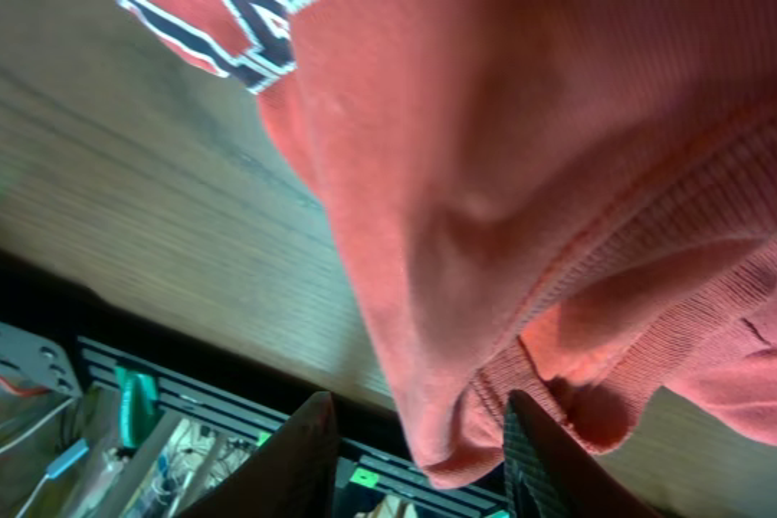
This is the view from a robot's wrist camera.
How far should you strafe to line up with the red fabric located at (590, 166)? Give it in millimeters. Right: 32 millimeters
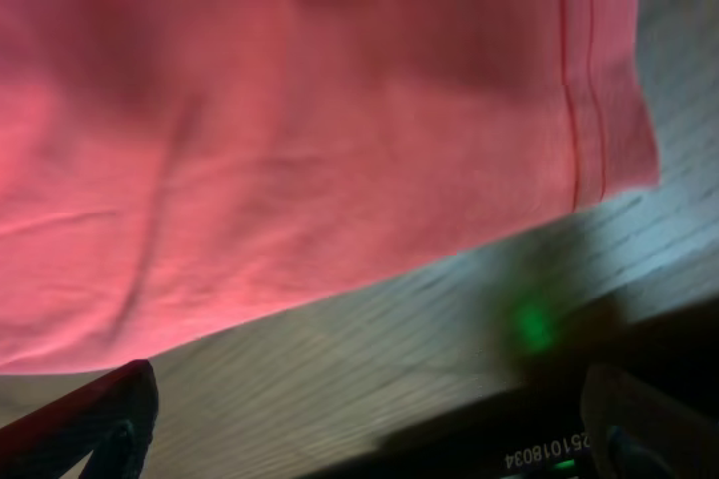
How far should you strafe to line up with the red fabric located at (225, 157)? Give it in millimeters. Left: 44 millimeters
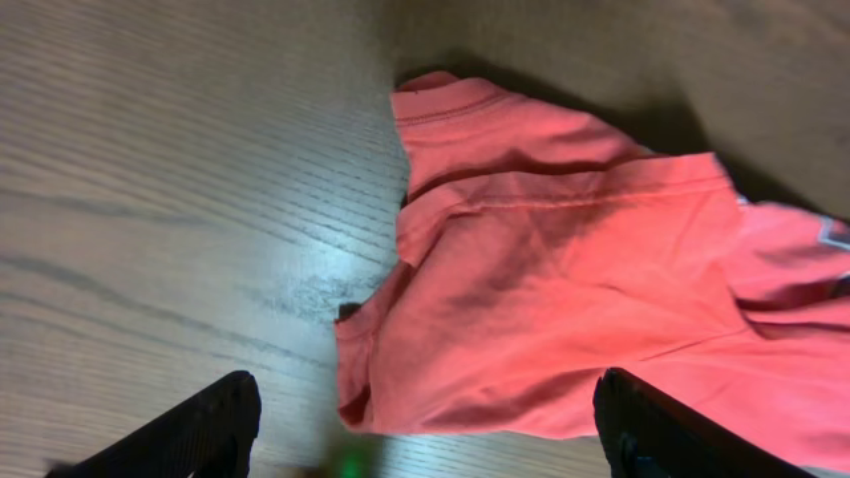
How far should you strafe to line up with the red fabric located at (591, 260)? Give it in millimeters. Right: 89 millimeters
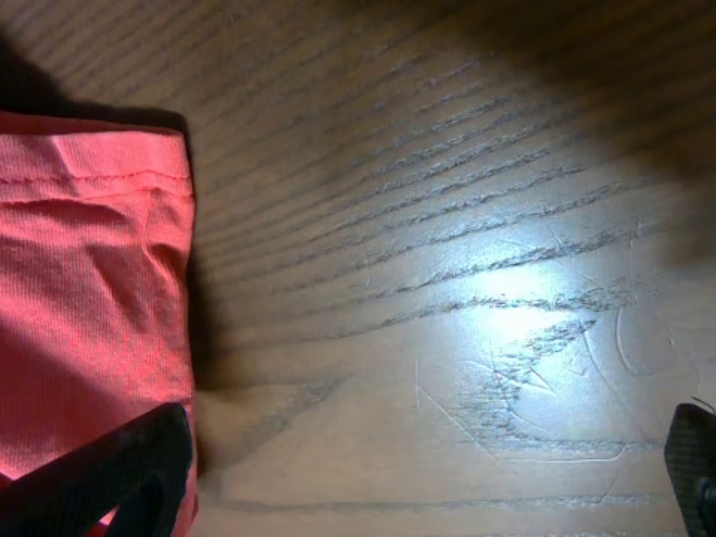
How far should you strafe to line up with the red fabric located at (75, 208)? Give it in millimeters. Left: 97 millimeters
